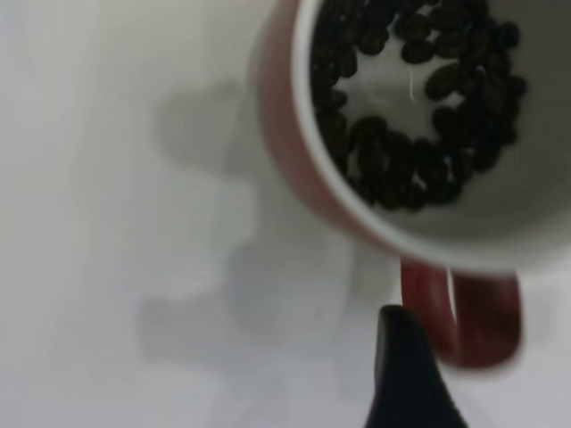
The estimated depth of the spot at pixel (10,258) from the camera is 21 cm.
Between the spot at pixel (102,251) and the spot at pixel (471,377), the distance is 16 cm.
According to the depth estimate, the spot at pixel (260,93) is 21 cm from the camera.
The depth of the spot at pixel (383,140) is 20 cm.
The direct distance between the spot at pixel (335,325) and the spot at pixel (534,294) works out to 8 cm.
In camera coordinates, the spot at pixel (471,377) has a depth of 23 cm.
